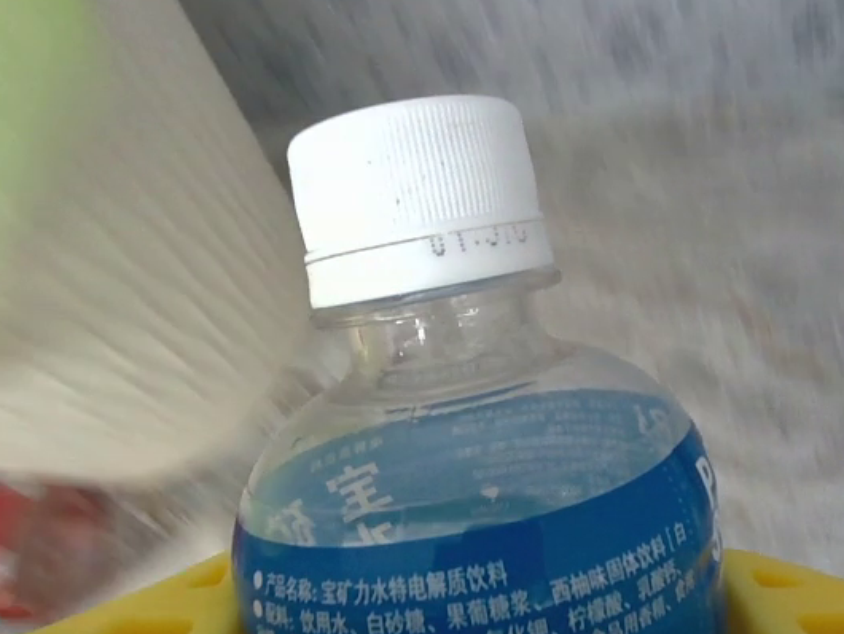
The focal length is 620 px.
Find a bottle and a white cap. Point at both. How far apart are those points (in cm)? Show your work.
Bottle: at (480, 543), depth ≈ 5.8 cm
White cap: at (416, 193), depth ≈ 7.5 cm
Gap in the image plane ≈ 3.8 cm
Depth gap = 7.5 − 5.8 = 1.7 cm
Straight-line distance = √(gap in the image plane² + depth gap²) = √(3.8² + 1.7²) = 4.2 cm
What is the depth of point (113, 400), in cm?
22.8
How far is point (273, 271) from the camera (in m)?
0.301
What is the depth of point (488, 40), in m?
0.400
